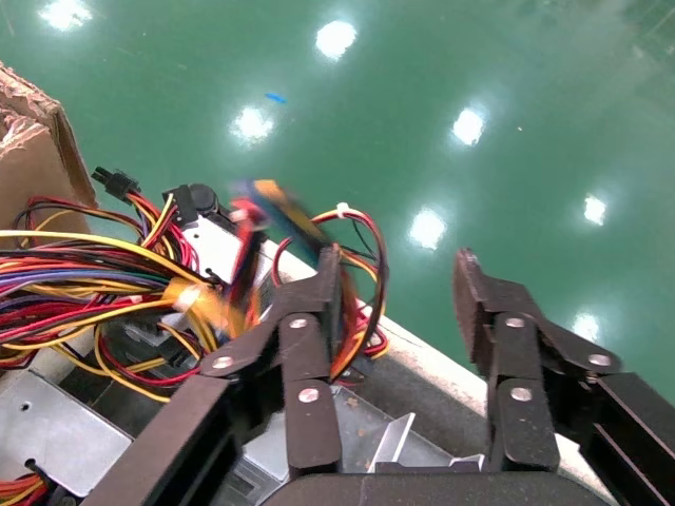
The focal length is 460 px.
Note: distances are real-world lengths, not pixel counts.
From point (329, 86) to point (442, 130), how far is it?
1.603 ft

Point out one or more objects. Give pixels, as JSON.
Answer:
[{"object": "blurred wires", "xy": [246, 249]}]

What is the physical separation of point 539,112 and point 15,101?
2.302m

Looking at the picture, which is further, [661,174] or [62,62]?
[661,174]

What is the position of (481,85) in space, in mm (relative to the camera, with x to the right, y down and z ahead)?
(676, -783, 2116)

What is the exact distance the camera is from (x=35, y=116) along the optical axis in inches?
10.61

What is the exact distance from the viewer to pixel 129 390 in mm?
382

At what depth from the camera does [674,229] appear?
2.044m

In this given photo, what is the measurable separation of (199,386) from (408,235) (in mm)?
1463

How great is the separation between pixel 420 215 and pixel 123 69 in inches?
41.78

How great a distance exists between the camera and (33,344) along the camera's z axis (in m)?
0.222

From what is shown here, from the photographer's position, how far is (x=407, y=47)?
6.804ft

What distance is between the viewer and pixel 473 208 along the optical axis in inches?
66.82

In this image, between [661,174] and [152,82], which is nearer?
[152,82]

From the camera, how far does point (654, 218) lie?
2.036 meters

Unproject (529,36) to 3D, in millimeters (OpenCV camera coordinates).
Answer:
(1084, -1220, 2519)

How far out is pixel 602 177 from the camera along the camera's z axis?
207.2 centimetres

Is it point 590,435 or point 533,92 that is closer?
point 590,435
